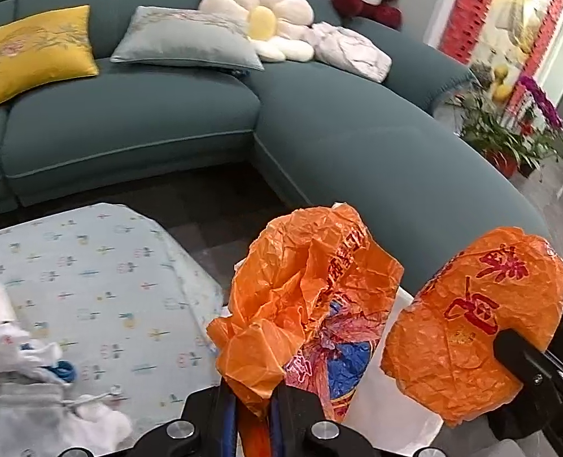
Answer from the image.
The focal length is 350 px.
Give me the depth of the spot at pixel (430, 212). Measure in centimetres. Round it.
Answer: 68
How much farther than the spot at pixel (83, 219) is the spot at pixel (259, 91) from the camera, in centimetres? Round it.
Answer: 58
Distance from camera to the spot at pixel (144, 110) minus distance to the spot at pixel (415, 333): what is it, in centimetres? Round it.
Answer: 60
Give the depth of the spot at pixel (113, 384) relative to the camera. Measure in centimetres. Round it.
Answer: 27
